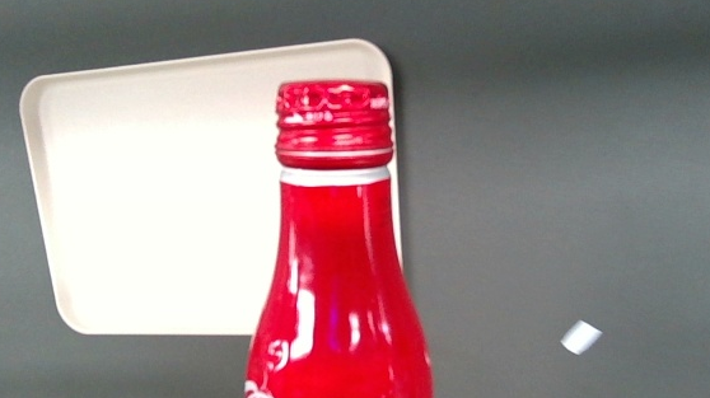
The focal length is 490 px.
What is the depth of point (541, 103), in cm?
41.1
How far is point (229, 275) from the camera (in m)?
0.49
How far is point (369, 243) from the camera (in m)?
0.11
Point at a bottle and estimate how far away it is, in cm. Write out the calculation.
Location: (339, 389)
Endpoints: (258, 326), (420, 326)
Size in pixels = 420 - 258 = 162 px
Physical size ≈ 4.0 cm
Depth = focal length × physical size / size in pixels = 490 × 4.0 / 162 = 12.1 cm
